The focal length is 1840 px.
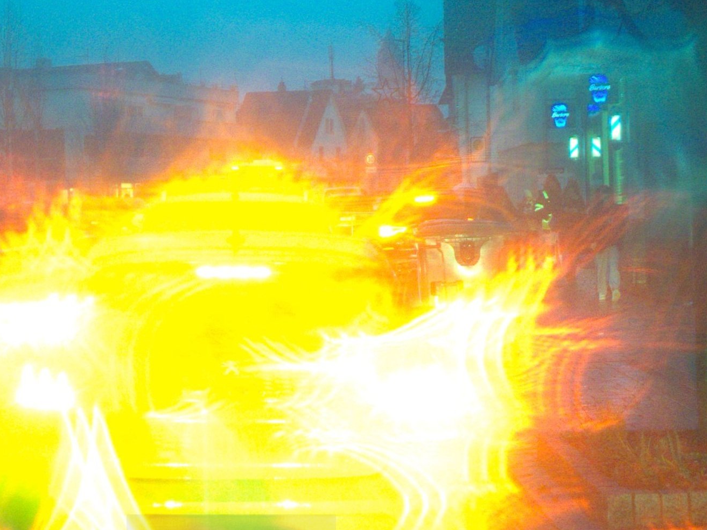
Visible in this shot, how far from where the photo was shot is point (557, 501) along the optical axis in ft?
31.6

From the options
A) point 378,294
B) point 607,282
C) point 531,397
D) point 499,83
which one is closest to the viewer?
point 378,294

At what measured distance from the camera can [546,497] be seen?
984 cm

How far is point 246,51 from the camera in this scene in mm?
5990

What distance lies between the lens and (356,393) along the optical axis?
601 cm

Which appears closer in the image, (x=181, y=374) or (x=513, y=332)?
(x=181, y=374)

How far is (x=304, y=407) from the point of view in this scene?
5906mm

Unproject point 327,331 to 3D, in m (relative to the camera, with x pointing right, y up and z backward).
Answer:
(-0.09, -0.21, -5.99)

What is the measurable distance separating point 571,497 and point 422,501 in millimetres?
3833

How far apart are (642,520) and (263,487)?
307 cm

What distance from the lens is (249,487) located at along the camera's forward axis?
5938 mm

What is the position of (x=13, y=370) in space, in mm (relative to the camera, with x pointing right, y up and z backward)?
(-1175, -362, -6350)

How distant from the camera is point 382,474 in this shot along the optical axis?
601 centimetres

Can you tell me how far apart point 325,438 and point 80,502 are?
814 millimetres

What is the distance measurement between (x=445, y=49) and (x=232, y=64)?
31368 mm

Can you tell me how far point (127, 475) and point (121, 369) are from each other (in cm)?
35

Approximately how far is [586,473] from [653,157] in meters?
20.1

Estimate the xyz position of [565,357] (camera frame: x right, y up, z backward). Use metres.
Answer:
(2.02, -0.87, -17.70)

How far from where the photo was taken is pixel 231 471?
5944 mm

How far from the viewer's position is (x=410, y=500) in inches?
236

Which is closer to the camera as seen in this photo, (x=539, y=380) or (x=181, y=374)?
(x=181, y=374)

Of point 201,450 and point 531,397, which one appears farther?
point 531,397

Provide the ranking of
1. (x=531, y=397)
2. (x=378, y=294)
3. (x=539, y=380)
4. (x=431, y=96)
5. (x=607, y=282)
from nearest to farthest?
(x=378, y=294) < (x=531, y=397) < (x=539, y=380) < (x=607, y=282) < (x=431, y=96)
